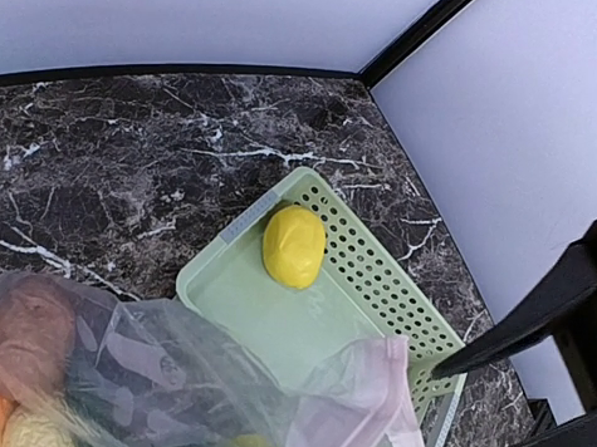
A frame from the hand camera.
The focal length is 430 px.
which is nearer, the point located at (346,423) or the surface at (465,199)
the point located at (346,423)
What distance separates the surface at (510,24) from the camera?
roughly 0.621 m
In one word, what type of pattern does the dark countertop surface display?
Marbled
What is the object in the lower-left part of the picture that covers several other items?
A translucent plastic bag
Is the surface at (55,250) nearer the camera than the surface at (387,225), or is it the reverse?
the surface at (55,250)
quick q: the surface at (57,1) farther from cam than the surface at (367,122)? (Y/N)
N
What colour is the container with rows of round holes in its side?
The container is pale green.
